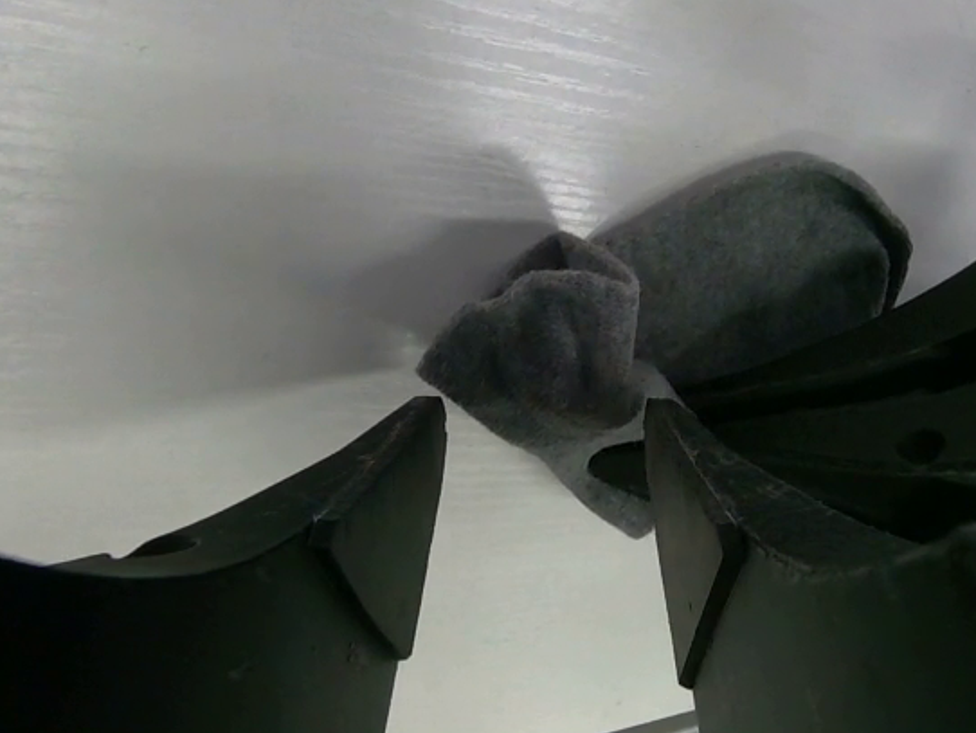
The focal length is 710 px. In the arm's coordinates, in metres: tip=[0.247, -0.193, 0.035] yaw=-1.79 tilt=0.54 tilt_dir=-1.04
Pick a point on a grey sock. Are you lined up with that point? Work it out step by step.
Grey sock: pixel (771, 256)
Going straight down, the gripper lands at: (524, 384)
Offset right in the image ≈ 0.076 m
Offset up in the image ≈ 0.012 m
Image right, in the arm's axes = (cos(yaw), sin(yaw)) = (cos(-1.79), sin(-1.79)) = (-0.217, -0.976)
Image up, in the arm's axes = (-sin(yaw), cos(yaw)) = (0.976, -0.217)
Move = offset right × image right + offset up × image up = 0.076 × (-0.217, -0.976) + 0.012 × (0.976, -0.217) = (-0.005, -0.077) m
Target = tip + move = (0.247, -0.193) + (-0.005, -0.077) = (0.242, -0.270) m
Distance to move = √((-0.005)² + (-0.077)²) = 0.077 m
Lined up (within 0.02 m)? 0.077 ≥ 0.02, so no
